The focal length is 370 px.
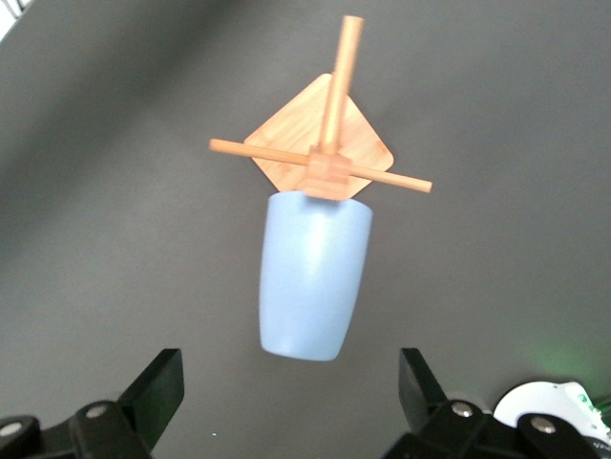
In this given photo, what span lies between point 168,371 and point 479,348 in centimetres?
61.1

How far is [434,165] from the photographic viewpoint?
1.829 ft

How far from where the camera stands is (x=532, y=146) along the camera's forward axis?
1.805ft

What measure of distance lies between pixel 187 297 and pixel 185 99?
0.309m

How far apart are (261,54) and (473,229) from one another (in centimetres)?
41.4

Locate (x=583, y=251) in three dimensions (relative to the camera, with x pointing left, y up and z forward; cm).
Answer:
(-44.0, -3.4, 58.4)

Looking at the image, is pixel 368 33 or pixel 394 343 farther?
pixel 394 343

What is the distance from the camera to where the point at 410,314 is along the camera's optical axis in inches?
23.96

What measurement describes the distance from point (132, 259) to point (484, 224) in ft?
1.843

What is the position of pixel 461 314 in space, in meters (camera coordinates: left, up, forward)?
(-0.254, -0.137, 0.608)

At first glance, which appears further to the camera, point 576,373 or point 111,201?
point 576,373

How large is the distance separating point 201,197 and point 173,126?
11.2 cm

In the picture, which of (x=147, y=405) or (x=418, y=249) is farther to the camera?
(x=418, y=249)

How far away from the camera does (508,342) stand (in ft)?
2.029

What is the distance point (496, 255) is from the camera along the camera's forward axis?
587mm

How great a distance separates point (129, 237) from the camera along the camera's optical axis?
584 mm

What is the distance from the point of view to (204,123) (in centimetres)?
54.6

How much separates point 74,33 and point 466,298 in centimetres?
71.3

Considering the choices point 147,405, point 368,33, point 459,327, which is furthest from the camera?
point 459,327

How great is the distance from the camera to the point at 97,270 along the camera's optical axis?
0.596 m

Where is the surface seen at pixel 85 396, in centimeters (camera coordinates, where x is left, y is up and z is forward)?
(39.3, -29.2, 64.5)

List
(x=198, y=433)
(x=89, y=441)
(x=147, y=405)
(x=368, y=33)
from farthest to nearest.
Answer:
(x=198, y=433) > (x=368, y=33) > (x=147, y=405) > (x=89, y=441)

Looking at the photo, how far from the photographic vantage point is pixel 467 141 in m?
0.549
